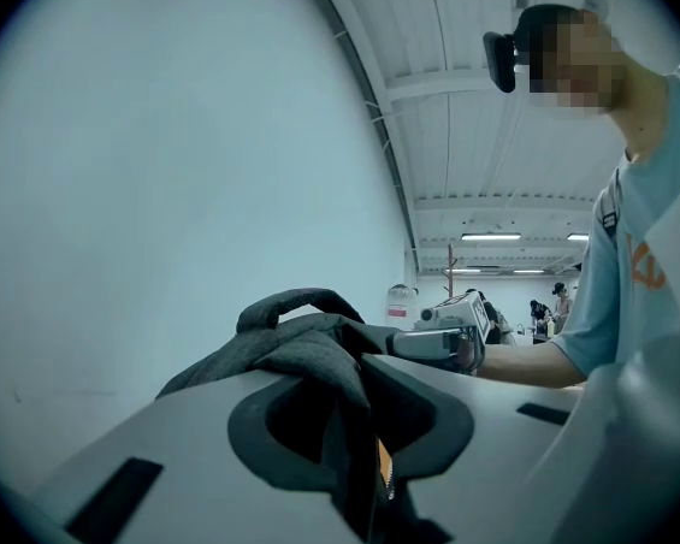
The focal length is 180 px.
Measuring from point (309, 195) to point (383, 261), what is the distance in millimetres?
1132

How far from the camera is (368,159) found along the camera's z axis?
4.197ft

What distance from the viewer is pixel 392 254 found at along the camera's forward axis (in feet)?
6.758

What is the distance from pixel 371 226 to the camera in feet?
4.180

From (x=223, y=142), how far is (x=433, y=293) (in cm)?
622.7

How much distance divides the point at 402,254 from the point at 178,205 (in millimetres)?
2981

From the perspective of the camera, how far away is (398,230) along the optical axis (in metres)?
2.627

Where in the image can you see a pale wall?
[175, 196]

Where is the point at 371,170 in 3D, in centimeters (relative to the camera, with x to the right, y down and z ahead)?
(25.1, -82.4, 133.0)

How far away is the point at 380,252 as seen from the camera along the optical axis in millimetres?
1533

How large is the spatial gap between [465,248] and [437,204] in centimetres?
230.0

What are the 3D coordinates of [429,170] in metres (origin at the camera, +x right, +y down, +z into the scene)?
(1.219, -1.390, 2.119)

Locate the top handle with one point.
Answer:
(302, 296)

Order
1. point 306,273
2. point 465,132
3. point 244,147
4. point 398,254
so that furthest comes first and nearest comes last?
point 398,254
point 465,132
point 306,273
point 244,147

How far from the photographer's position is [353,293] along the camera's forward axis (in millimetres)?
946

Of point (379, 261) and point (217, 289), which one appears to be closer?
point (217, 289)

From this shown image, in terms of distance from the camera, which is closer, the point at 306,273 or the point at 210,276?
the point at 210,276

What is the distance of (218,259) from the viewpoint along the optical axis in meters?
0.326

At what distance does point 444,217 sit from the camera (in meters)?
3.174
